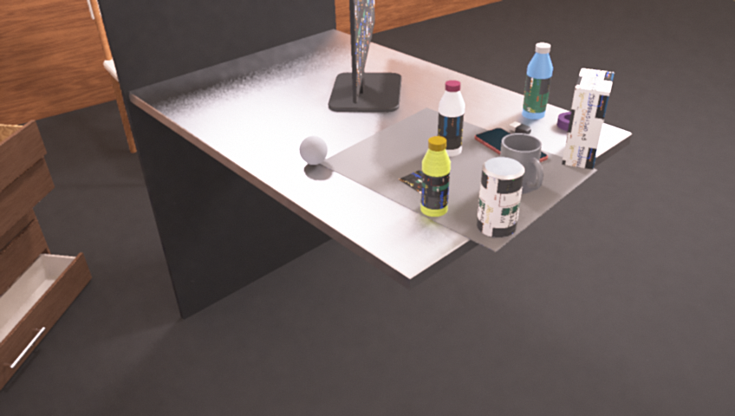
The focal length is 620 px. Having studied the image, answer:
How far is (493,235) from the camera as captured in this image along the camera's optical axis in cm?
102.0

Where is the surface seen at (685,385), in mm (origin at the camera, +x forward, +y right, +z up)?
(1753, 903, -504)

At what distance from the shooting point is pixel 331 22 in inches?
75.89

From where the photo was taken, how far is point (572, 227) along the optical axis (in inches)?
93.91

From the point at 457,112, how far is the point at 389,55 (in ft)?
1.97

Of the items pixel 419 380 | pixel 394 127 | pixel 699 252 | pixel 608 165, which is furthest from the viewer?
pixel 608 165

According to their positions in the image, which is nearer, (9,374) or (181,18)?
(181,18)

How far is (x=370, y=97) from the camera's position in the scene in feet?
4.87

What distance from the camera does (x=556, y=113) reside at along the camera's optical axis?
1.42 m

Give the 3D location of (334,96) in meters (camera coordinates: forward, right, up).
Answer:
(1.494, -0.079, 0.270)

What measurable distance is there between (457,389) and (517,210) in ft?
2.99

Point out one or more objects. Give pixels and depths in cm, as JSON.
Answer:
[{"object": "monitor", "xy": [374, 84], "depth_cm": 155.0}, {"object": "bottle", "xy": [435, 178], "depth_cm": 103.8}, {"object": "box", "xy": [587, 118], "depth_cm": 115.1}, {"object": "ball", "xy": [313, 150], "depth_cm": 120.2}]

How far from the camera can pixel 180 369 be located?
184.1 centimetres

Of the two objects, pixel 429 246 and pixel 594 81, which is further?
pixel 594 81

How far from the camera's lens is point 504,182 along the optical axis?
960mm

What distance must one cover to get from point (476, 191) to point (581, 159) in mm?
228

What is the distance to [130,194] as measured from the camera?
2651mm

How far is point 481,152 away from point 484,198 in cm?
28.9
